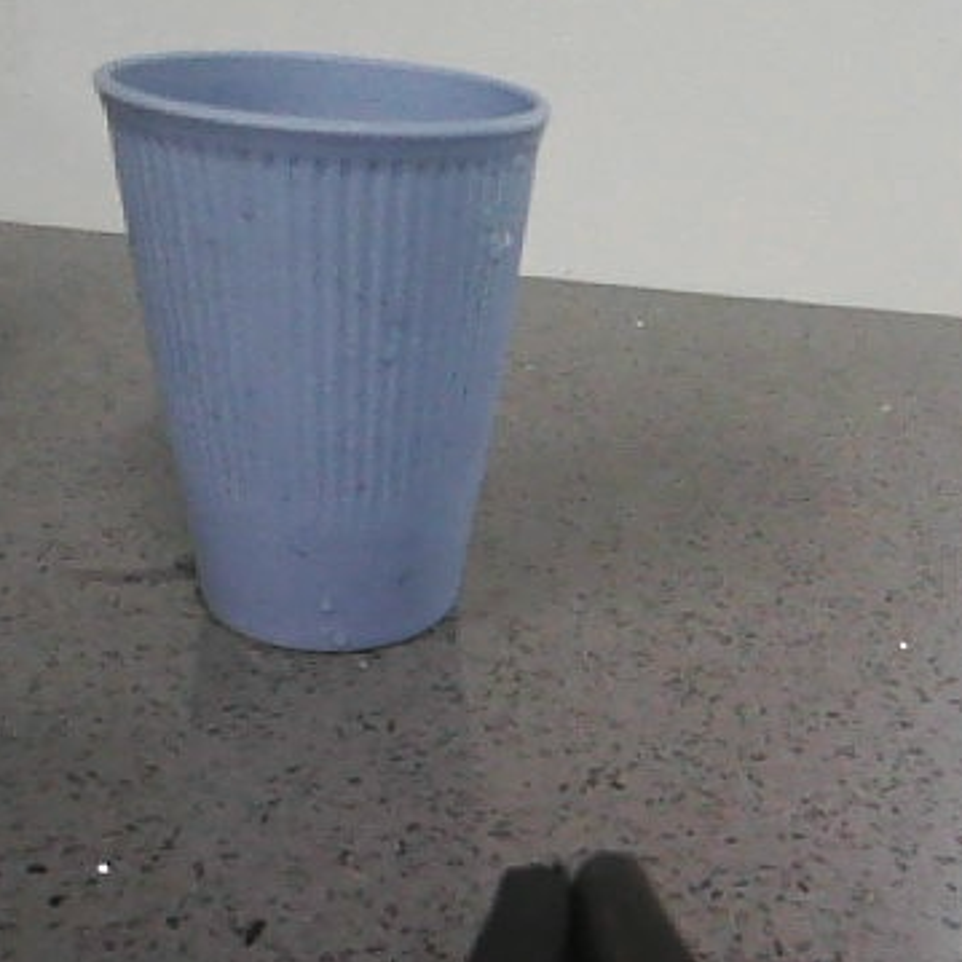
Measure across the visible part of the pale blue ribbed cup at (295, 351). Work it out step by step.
Physical size: about 12.5 cm
Endpoints: (267, 641), (325, 55)
Size in the image = sqrt((325 - 267)^2 + (641 - 55)^2) = 589 px
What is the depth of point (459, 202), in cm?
22.7
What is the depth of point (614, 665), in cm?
28.1
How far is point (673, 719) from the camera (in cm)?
26.4
